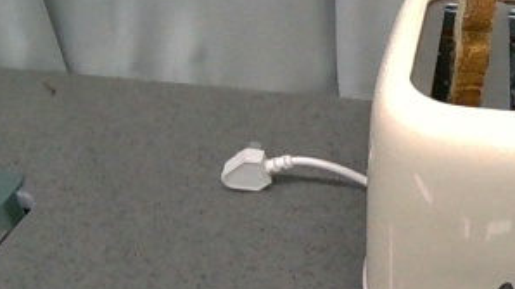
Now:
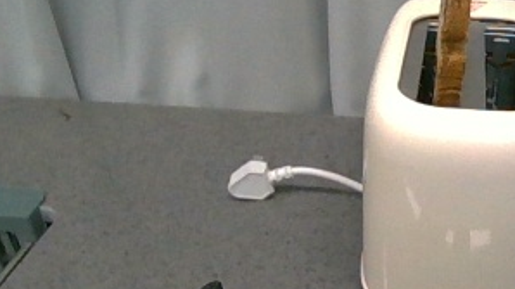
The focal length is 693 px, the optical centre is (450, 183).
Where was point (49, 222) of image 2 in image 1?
[26, 208]
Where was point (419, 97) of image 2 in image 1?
[434, 90]
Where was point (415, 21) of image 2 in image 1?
[432, 1]
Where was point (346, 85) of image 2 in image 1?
[354, 64]
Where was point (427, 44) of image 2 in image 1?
[445, 27]
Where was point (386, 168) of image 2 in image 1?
[394, 170]
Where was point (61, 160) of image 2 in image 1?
[43, 139]
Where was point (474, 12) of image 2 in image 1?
out of view
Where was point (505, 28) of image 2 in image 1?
out of view
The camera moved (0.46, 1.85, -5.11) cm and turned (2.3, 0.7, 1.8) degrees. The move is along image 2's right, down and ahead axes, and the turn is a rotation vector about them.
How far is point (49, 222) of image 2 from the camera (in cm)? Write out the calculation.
Match in image 1: (26, 208)
Lens distortion: small
Corrected for the turn = (26, 208) rotated by (-2.3, -0.7, -1.8) degrees = (15, 250)
Shift in x = 15 - 49 = -34 px
Pixels from centre = 15 - 450 = -435 px
Depth = (focal length * move right - pixels from centre * move ahead) / shift = (693 * 0.46 - (-435) * (-5.11)) / (-34) = (318.78 - 2222.85) / (-34) = -1904.07 / (-34) = 56.0 cm
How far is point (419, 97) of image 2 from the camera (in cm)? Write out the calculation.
Match in image 1: (434, 90)
Lens distortion: small
Corrected for the turn = (434, 90) rotated by (-2.3, -0.7, -1.8) degrees = (423, 119)
Shift in y = 119 - 97 = 22 px
Pixels from centre = 119 - 183 = -64 px
Depth = (focal length * move down - pixels from centre * move ahead) / shift = (693 * 1.85 - (-64) * (-5.11)) / 22 = (1282.05 - 327.04) / 22 = 955.01 / 22 = 43.4 cm
